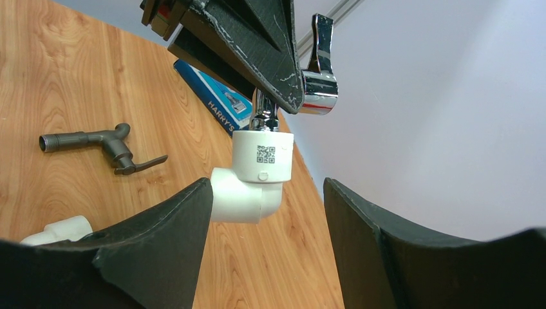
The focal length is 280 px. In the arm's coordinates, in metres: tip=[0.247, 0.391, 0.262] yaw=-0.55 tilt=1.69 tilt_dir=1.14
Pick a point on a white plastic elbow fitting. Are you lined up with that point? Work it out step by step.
White plastic elbow fitting: at (247, 185)
Going straight down, the gripper lands at: (247, 195)
Offset right in the image ≈ -0.002 m
Offset up in the image ≈ 0.005 m
Image right, in the arm's axes = (cos(yaw), sin(yaw)) = (cos(-0.55), sin(-0.55)) = (0.853, -0.523)
Image up, in the arm's axes = (-sin(yaw), cos(yaw)) = (0.523, 0.853)
Move = offset right · image right + offset up · image up = -0.002 · (0.853, -0.523) + 0.005 · (0.523, 0.853) = (0.001, 0.005) m
New position = tip + move = (0.247, 0.391) + (0.001, 0.005) = (0.248, 0.396) m
Distance to move = √(0.001² + 0.005²) = 0.005 m
Lined up (within 0.02 m)? 0.005 < 0.02, so yes
